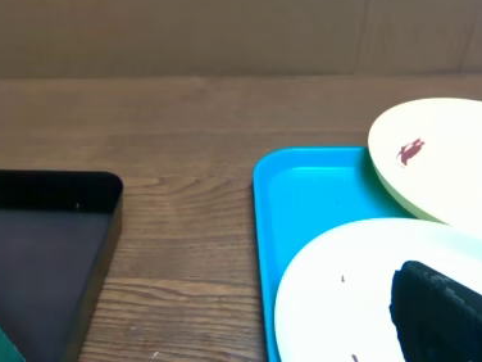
Relative to the gripper, the black tray at (31, 220) is on the left.
In this image, the turquoise tray at (319, 189) sits on the gripper's right.
Counting only the direction the gripper points, the turquoise tray at (319, 189) is ahead of the jaw tips by 24 centimetres.
